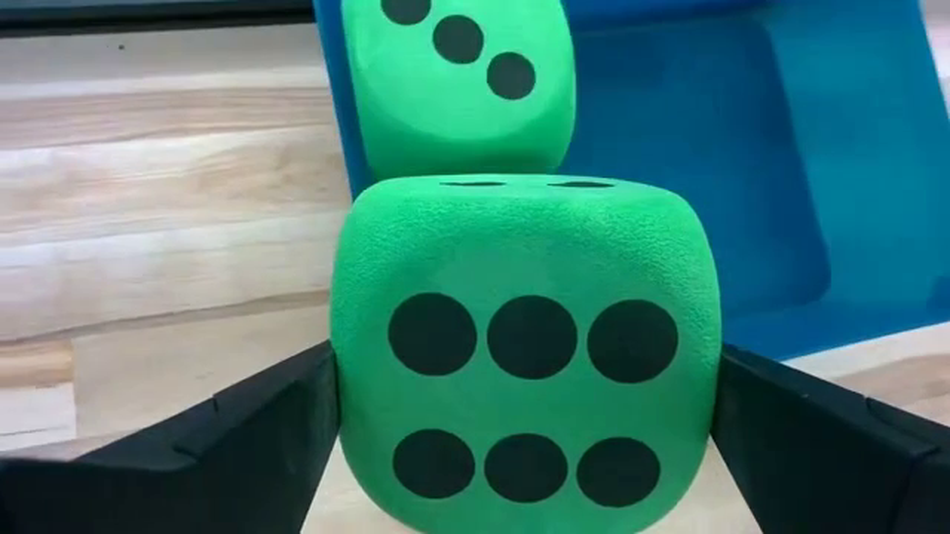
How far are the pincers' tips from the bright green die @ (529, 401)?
1.8 cm

